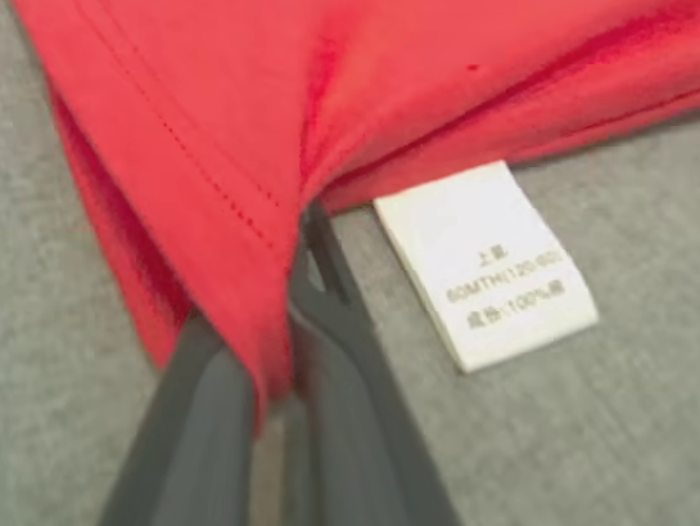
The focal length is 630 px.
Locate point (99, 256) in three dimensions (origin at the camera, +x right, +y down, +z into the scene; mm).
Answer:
(-36, -1, 89)

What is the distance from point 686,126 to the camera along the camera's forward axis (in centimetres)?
13.1

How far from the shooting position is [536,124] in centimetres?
11.7

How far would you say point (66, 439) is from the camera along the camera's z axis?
7.5 centimetres

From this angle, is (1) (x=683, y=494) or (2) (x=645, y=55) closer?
(1) (x=683, y=494)

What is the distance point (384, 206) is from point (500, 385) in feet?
0.102

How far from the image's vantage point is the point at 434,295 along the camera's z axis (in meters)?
0.096

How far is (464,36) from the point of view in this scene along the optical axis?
116mm

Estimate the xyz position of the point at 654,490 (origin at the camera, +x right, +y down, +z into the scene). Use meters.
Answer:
(0.039, 0.029, 0.091)

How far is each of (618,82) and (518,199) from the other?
0.035m

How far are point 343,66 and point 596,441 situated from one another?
0.069 m

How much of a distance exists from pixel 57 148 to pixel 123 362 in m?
0.040

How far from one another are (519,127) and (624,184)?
21 mm

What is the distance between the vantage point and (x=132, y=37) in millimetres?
106

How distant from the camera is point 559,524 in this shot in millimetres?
86

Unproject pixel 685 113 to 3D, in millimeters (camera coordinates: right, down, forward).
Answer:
(67, -30, 134)

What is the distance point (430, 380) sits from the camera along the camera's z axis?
0.091 m

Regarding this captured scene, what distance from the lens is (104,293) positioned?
0.282 feet

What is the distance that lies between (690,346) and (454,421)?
4.1cm

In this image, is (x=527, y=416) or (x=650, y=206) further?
(x=650, y=206)

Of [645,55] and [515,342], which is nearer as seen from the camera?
[515,342]
